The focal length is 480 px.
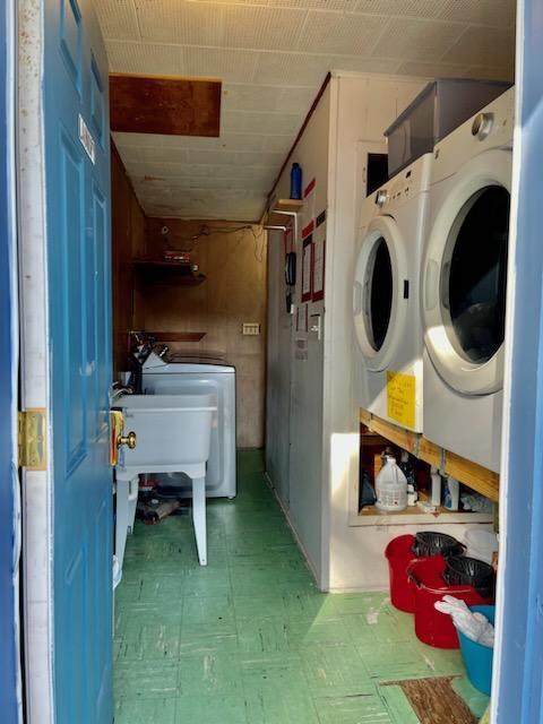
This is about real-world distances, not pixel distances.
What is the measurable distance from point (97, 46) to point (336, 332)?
1.39m

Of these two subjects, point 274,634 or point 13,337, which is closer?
point 13,337

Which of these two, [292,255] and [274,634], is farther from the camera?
[292,255]

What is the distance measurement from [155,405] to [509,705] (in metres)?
2.34

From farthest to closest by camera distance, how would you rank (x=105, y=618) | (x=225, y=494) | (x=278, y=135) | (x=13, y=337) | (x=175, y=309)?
1. (x=175, y=309)
2. (x=225, y=494)
3. (x=278, y=135)
4. (x=105, y=618)
5. (x=13, y=337)

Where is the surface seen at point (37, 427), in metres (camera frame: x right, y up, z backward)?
(-0.36, -0.10, -0.75)

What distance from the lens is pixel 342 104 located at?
83.0 inches

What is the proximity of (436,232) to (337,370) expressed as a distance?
1.02 m

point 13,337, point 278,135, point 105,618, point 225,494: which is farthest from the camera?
point 225,494

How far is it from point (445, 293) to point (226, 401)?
232 cm

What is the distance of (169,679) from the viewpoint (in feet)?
5.50

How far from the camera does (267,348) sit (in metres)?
4.32

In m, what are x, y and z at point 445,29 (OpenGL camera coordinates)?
(0.64, 1.23, -1.78)

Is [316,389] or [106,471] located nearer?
[106,471]

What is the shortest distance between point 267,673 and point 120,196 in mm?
2815

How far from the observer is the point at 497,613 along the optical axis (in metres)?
0.72

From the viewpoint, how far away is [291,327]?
3051 millimetres

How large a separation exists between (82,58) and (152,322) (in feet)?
12.2

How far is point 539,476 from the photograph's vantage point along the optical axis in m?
0.64

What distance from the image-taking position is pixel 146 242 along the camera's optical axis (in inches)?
181

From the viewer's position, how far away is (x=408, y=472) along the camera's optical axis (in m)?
2.34

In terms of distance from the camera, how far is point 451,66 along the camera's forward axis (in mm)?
2021

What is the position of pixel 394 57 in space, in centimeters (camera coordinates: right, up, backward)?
(50, 125, -197)
